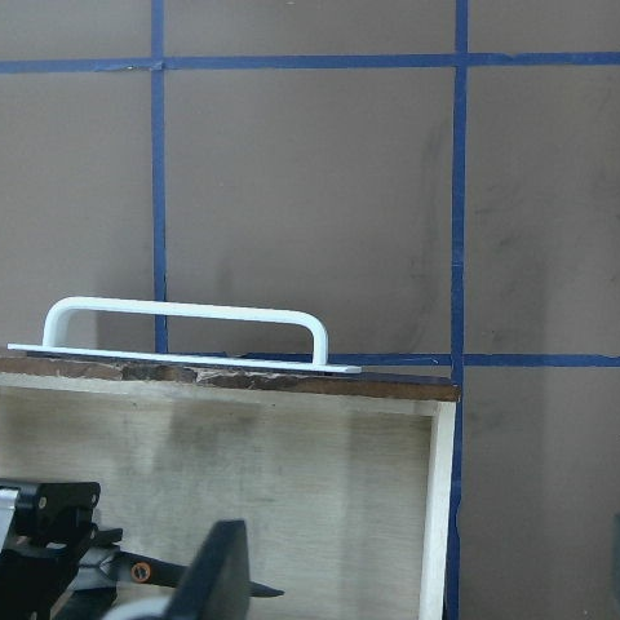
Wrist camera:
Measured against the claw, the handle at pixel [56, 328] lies left.
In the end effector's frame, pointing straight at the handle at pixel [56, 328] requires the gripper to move up.
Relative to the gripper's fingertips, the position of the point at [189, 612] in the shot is lower.
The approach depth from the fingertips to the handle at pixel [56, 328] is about 21.2 centimeters.
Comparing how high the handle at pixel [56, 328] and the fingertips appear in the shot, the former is higher.
